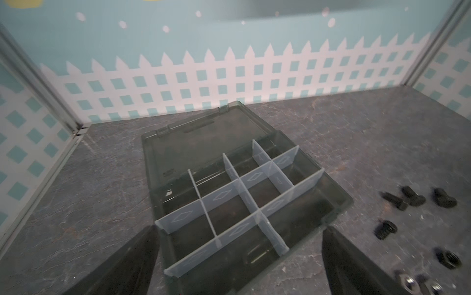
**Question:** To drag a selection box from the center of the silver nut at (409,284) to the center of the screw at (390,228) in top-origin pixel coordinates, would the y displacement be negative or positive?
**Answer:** Negative

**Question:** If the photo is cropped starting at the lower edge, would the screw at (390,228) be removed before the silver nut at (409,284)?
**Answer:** No

